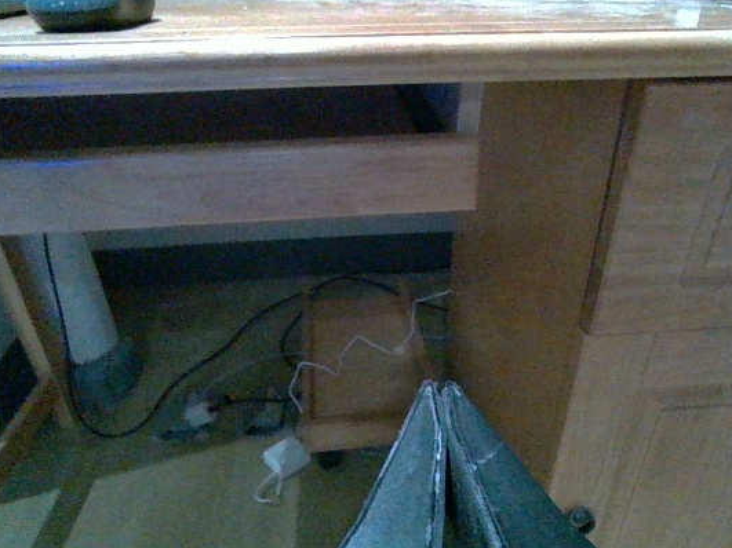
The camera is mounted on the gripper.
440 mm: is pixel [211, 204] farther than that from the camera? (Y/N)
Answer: N
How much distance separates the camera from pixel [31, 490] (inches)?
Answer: That's 43 in.
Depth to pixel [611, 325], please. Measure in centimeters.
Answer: Roughly 43 cm from the viewpoint.
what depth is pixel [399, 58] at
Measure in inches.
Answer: 12 in, roughly.
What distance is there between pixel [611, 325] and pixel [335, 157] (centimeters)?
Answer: Roughly 26 cm.
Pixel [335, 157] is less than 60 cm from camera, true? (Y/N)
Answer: Y
